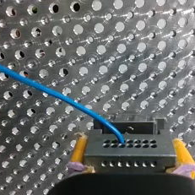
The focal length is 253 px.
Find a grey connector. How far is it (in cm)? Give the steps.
Pixel: (131, 156)
Opposite edges: (86, 145), (172, 145)
Size in pixels = 172 - 86 = 86 px
Real size: about 4.5 cm
Distance from the camera = focal length * real size / size in pixels = 253 * 4.5 / 86 = 13.2 cm
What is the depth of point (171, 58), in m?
0.26
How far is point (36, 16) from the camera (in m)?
0.24
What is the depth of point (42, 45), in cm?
24.8
